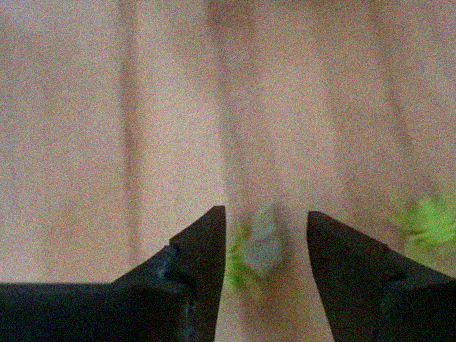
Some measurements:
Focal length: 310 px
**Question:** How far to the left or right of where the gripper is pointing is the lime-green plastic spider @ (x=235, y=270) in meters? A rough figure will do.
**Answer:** left 0.01 meters

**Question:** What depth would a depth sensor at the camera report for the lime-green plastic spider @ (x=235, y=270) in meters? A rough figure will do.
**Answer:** 0.11 meters

